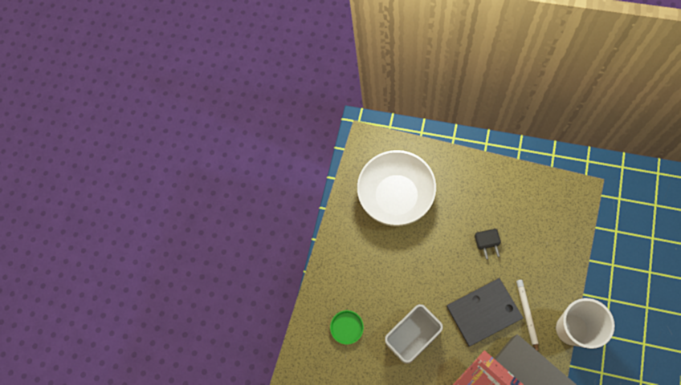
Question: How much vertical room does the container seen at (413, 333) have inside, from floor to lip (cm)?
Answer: 4.7

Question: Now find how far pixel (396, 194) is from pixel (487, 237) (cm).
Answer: 16.8

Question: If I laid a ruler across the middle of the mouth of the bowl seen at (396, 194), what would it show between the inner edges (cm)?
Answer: 12.5

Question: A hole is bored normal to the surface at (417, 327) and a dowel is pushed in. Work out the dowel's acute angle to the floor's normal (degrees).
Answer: 0

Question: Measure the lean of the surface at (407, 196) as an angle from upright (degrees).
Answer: 90

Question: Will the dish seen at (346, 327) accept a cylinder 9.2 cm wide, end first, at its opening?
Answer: No

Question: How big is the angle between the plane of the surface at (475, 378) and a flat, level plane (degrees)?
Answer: 42

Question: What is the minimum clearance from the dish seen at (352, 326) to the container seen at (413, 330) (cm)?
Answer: 3.8

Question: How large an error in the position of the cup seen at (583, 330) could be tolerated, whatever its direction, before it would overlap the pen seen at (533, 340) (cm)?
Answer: 3.3

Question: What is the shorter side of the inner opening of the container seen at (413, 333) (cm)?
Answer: 4.8

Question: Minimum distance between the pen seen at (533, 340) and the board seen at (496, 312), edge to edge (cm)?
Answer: 0.4

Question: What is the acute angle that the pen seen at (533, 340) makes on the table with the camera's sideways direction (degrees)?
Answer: 81

